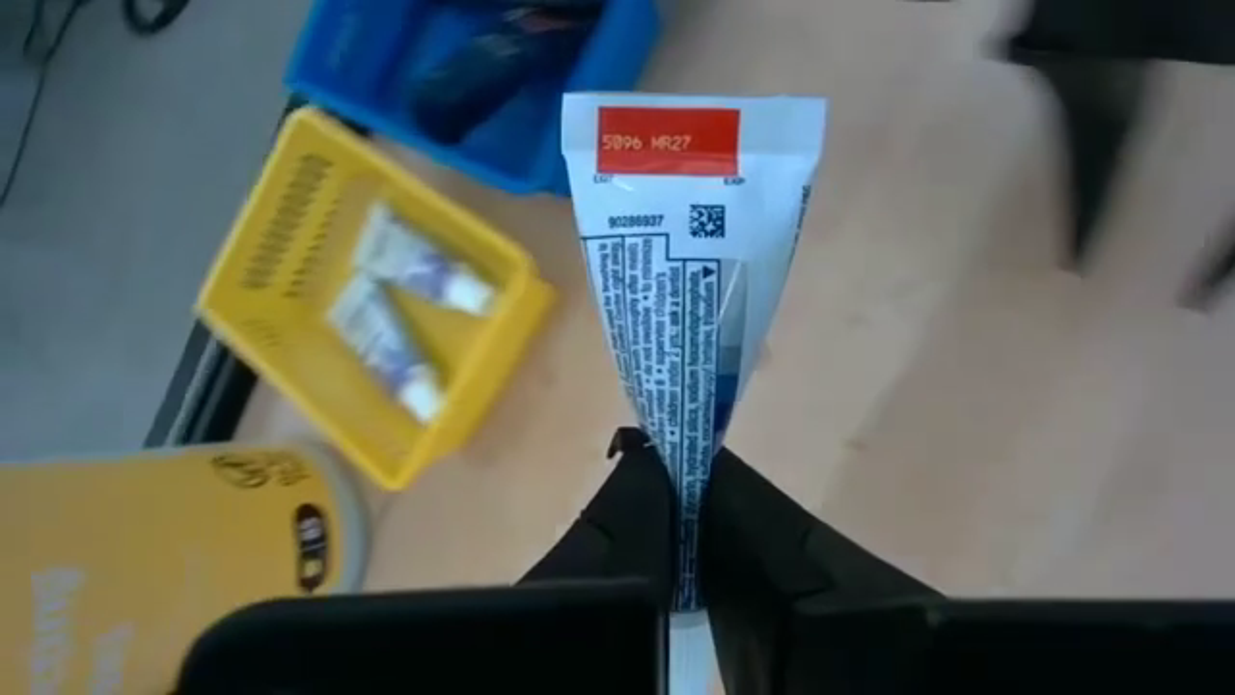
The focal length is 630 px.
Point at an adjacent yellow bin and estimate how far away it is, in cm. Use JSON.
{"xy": [280, 273], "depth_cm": 32.5}
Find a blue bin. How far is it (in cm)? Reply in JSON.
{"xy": [375, 41], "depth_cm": 31.5}
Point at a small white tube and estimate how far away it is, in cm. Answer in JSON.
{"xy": [396, 257], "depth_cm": 31.8}
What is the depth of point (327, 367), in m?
0.309
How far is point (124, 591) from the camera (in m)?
0.216
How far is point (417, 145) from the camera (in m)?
0.262
